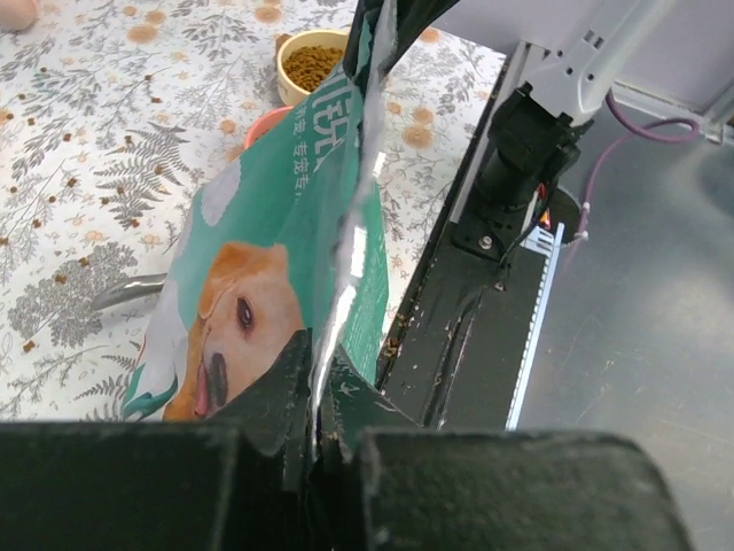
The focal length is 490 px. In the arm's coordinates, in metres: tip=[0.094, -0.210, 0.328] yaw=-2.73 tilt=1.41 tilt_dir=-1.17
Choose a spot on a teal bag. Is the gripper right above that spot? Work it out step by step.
Teal bag: pixel (267, 253)
Going straight down, the gripper lands at: (315, 342)
Offset right in the picture: about -0.017 m
Offset up in the picture: about 0.046 m
Picture right, in the arm's axes = (cos(yaw), sin(yaw)) = (cos(-2.73), sin(-2.73)) = (-0.916, -0.400)
Picture up, in the arm's axes = (-sin(yaw), cos(yaw)) = (0.400, -0.916)
Move = offset right * picture right + offset up * picture up = -0.017 * (-0.916, -0.400) + 0.046 * (0.400, -0.916) = (0.034, -0.035) m
New position = tip + move = (0.094, -0.210) + (0.034, -0.035) = (0.128, -0.245) m
Length of the move = sqrt(0.034^2 + (-0.035)^2) = 0.049 m
Lined up (within 0.02 m)? 0.049 >= 0.02, so no
